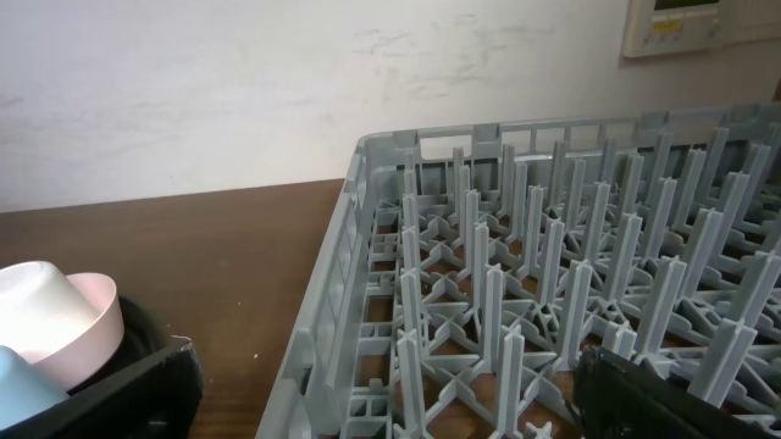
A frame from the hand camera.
Where should a highlight box go to cover the light blue cup near (31, 392), right or left?
Answer: left
Which sideways direction, right or left, would bring the gripper nearer to the light blue cup near (31, 392) as the camera sees it?
Answer: left
